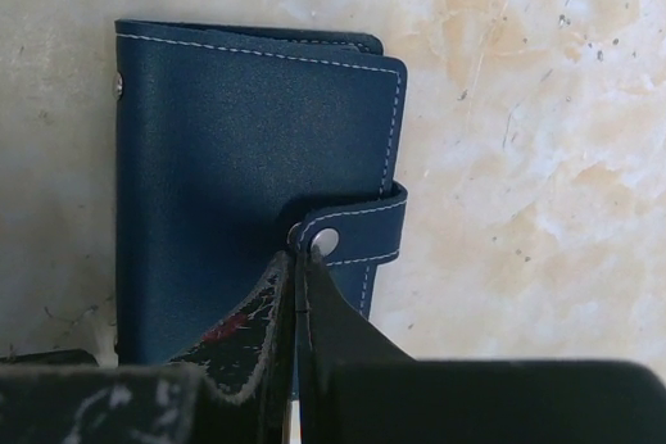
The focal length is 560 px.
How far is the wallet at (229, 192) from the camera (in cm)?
16.3
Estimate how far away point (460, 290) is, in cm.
19.9
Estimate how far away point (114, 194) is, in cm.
15.3
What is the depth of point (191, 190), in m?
0.15
